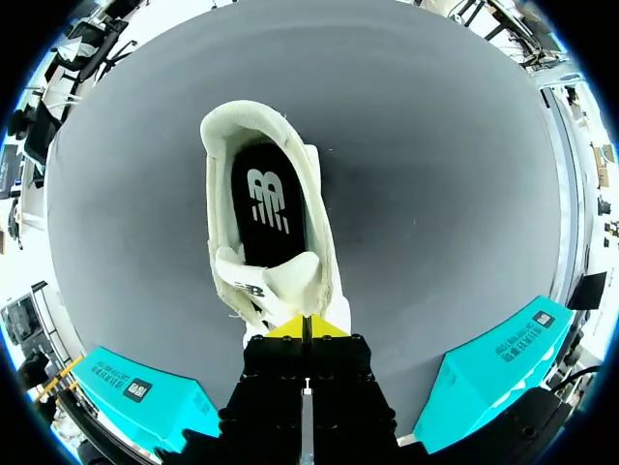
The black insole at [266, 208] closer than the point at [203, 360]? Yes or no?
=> yes
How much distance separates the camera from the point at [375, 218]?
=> 209 millimeters
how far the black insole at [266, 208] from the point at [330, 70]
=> 188 millimeters
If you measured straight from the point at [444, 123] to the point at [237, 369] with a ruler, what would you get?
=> 444 millimeters
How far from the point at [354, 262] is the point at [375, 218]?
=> 52 millimeters
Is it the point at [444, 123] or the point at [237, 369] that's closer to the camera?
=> the point at [444, 123]
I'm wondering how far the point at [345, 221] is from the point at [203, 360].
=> 285 millimeters
